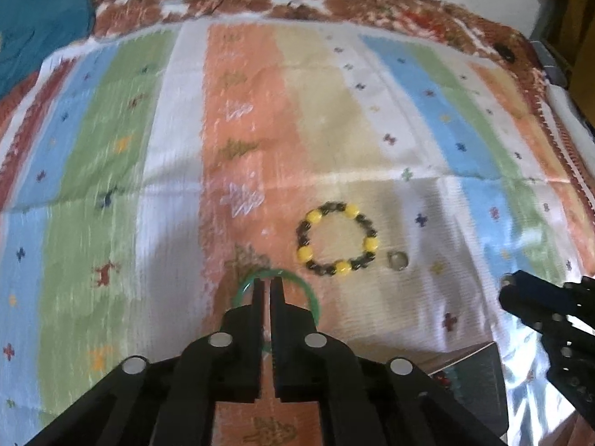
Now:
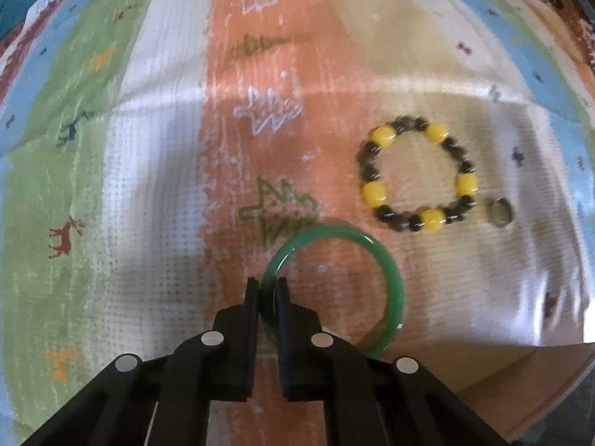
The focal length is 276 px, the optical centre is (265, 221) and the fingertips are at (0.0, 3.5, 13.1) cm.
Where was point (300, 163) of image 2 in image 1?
[260, 235]
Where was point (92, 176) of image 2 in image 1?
[127, 234]
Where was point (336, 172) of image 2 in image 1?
[282, 240]
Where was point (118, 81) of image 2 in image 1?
[140, 167]
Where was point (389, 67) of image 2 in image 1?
[324, 166]
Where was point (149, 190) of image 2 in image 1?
[167, 247]
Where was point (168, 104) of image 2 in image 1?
[178, 191]
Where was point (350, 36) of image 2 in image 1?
[300, 140]
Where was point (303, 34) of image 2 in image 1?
[268, 140]
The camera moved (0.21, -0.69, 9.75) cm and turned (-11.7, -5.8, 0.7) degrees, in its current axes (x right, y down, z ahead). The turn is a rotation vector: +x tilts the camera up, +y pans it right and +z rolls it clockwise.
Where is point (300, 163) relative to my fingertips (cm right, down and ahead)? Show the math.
Match in image 1: (260, 235)
Lens distortion: too large to triangulate
Depth ≈ 13.9 cm
Right of the camera = (x - centre x) * depth / focal length = (300 - 265) * 13.9 / 276 = 1.8 cm
Down from the camera = (y - centre y) * depth / focal length = (163 - 221) * 13.9 / 276 = -2.9 cm
From the fingertips = (right, down, depth) - fingertips = (1.8, -2.9, 13.9) - (0.0, 3.5, 13.1) = (1.8, -6.4, 0.8) cm
Between the fingers? no
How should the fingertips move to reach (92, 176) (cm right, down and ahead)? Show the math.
Match in image 1: (127, 234)
Lens distortion: too large to triangulate
Depth ≈ 14.4 cm
Right of the camera ≈ -10.6 cm
Down from the camera ≈ -2.8 cm
From the fingertips = (right, down, depth) - fingertips = (-10.6, -2.8, 14.4) - (0.0, 3.5, 13.1) = (-10.6, -6.3, 1.3) cm
Between the fingers? no
